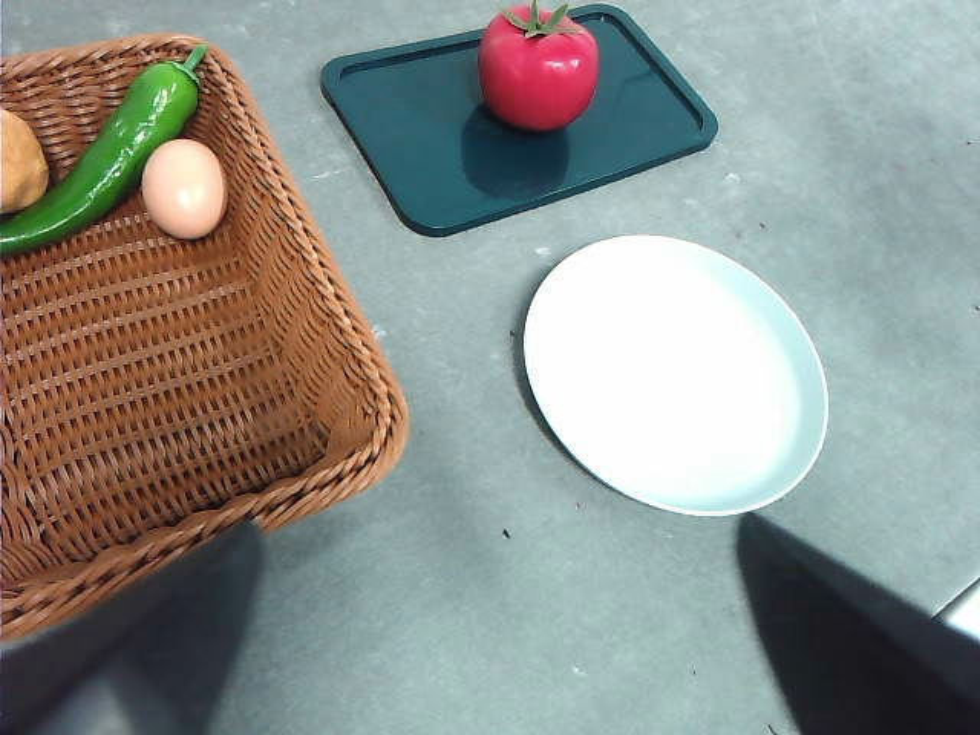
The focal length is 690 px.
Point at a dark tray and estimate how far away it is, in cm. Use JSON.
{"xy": [457, 169], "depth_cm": 47.3}
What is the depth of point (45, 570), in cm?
30.3
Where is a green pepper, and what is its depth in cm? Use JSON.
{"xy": [155, 111], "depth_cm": 37.8}
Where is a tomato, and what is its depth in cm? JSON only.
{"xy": [539, 65], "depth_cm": 45.3}
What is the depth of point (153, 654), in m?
0.09
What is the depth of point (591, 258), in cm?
44.5
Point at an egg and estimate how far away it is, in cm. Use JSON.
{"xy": [186, 192], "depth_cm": 37.0}
